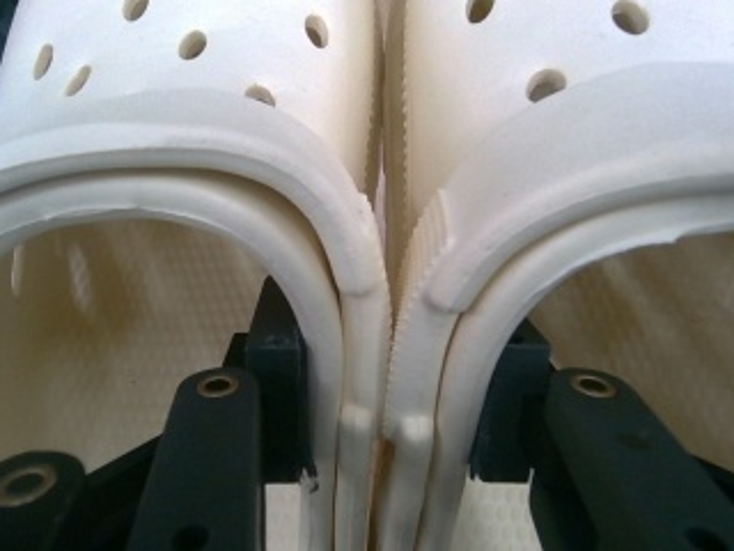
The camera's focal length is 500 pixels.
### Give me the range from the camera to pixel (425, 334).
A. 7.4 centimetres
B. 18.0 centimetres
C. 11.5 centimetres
A

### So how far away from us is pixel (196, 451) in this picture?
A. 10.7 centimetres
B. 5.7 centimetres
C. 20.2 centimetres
B

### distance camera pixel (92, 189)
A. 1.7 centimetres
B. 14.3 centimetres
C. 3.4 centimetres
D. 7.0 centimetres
D

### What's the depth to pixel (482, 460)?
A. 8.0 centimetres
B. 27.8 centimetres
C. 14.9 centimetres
A

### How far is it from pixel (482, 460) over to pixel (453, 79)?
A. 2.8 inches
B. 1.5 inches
A

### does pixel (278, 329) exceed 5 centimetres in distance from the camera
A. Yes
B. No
A

